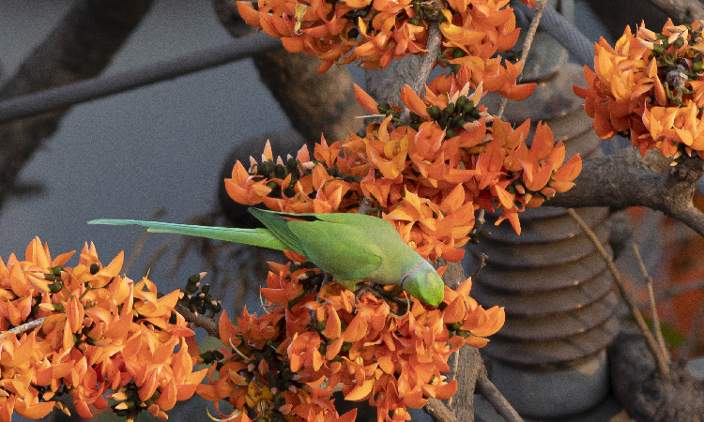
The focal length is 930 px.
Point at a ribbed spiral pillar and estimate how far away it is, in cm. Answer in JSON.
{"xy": [551, 280], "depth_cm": 101.8}
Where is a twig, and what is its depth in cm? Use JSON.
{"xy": [627, 298], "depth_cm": 100.8}
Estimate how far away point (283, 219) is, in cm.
49.7
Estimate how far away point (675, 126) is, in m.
0.50
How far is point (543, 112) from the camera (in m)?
0.92
